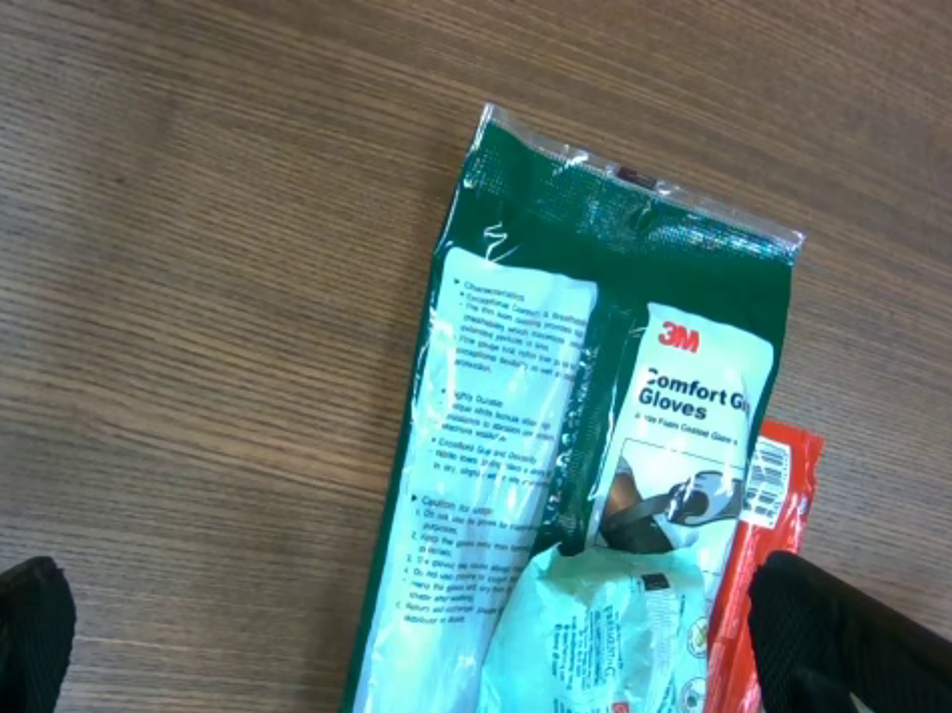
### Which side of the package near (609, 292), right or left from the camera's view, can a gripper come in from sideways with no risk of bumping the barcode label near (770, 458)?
left

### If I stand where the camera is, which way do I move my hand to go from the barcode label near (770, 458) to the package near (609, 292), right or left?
left

